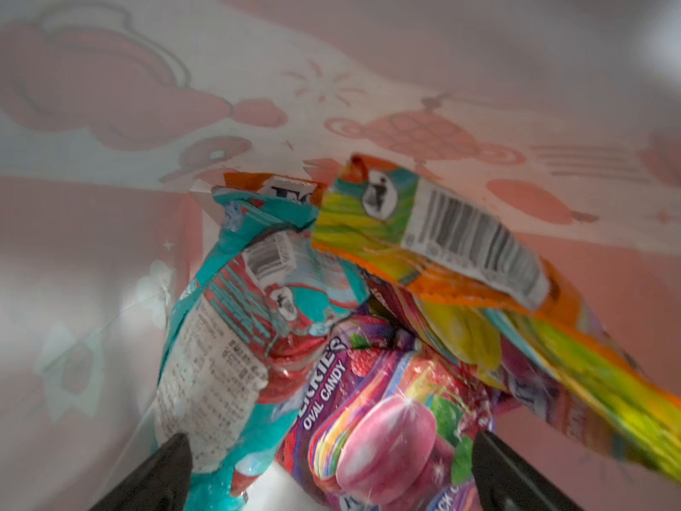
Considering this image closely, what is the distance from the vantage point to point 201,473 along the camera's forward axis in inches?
4.05

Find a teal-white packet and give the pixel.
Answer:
[237, 310]

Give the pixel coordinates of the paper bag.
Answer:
(374,66)

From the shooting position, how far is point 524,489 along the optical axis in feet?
0.215

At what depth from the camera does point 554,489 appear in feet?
0.212

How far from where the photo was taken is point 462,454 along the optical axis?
12.3 centimetres

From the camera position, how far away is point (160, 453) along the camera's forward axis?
76 mm

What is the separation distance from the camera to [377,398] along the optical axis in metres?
0.133

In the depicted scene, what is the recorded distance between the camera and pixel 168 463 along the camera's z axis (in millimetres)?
74
